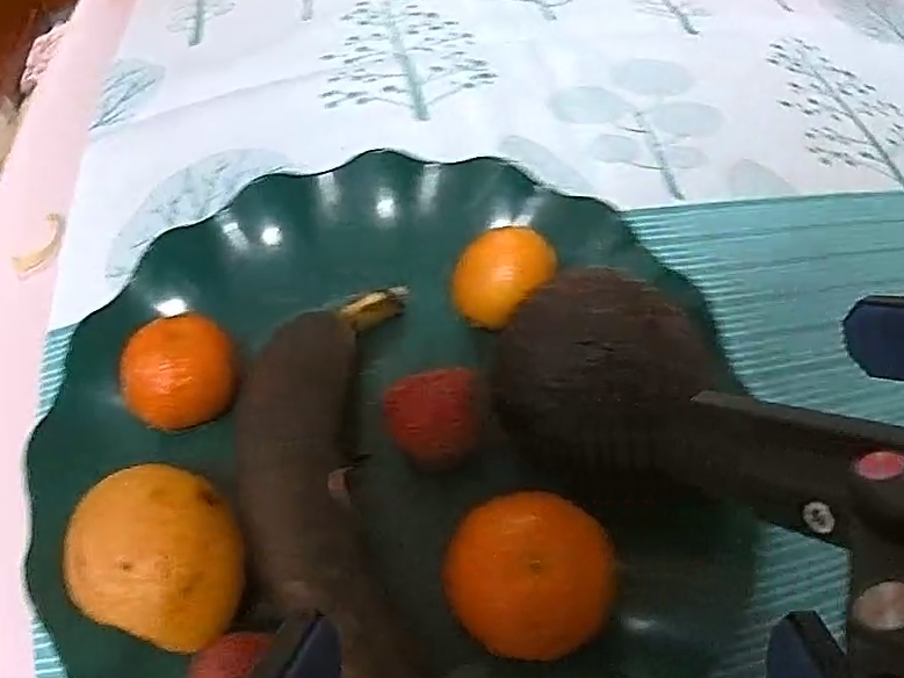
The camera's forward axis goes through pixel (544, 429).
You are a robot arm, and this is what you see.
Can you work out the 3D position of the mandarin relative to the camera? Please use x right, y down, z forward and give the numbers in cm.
(-0.4, 3.5, 17.9)
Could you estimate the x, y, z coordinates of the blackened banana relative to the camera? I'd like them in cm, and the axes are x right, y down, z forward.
(-6.0, 2.0, 18.3)
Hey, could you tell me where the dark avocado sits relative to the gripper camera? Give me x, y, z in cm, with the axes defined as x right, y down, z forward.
(1.2, -1.6, 18.8)
